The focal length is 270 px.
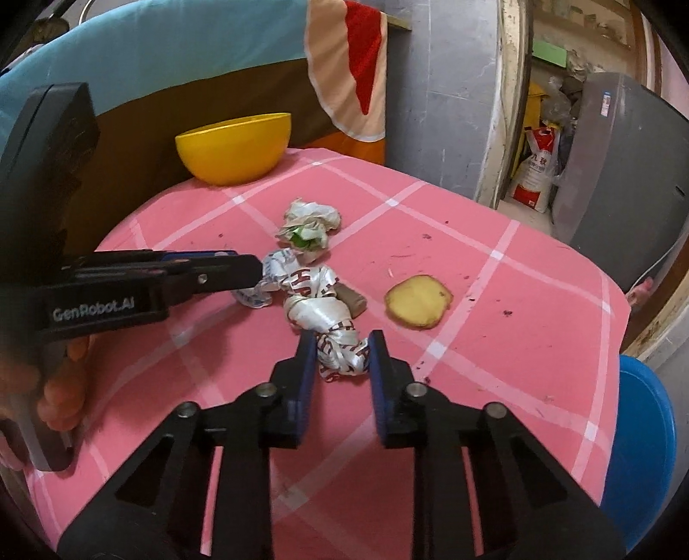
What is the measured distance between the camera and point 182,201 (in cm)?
22.5

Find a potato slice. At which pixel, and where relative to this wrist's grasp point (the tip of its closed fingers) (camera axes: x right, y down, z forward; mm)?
(418, 302), offset (42, -21, 12)

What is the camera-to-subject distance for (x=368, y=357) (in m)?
0.110

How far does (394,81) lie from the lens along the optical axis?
500mm

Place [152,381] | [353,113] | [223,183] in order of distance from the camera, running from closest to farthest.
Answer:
1. [152,381]
2. [223,183]
3. [353,113]

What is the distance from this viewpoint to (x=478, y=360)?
0.396 feet

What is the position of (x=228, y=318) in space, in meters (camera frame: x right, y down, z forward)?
(-0.066, 0.026, 0.145)

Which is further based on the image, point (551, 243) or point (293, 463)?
point (551, 243)

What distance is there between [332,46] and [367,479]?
0.480 meters

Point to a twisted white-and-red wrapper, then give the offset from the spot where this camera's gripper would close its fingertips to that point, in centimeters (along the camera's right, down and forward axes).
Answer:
[321,310], offset (-0.9, -2.0, -1.1)

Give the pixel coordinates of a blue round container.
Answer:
[637, 452]

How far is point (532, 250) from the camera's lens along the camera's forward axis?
0.588ft

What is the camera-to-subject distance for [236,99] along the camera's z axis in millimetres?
270

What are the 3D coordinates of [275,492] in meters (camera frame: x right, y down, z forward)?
(-0.026, 0.088, 0.077)

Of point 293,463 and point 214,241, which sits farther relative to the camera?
point 214,241

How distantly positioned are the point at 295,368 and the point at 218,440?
39 millimetres

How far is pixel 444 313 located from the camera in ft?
0.479

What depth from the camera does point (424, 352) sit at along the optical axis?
129 mm

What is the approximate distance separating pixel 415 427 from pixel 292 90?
16.31 inches

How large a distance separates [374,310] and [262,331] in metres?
0.064

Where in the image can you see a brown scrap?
(352, 298)

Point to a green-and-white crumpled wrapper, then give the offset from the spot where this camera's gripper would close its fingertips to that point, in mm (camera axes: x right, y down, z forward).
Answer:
(308, 224), offset (-22, -70, 46)
